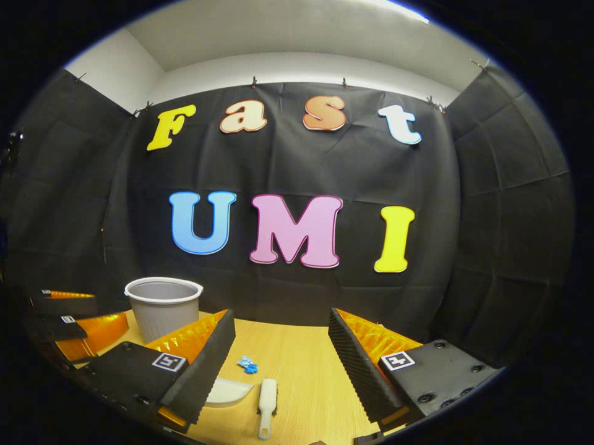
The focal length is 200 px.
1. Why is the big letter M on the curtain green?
It isn't green; the M is pink-purple.
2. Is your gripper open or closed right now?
It's open.
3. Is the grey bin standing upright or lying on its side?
The grey bin is standing upright on the table.
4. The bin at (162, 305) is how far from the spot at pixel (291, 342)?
46.5 cm
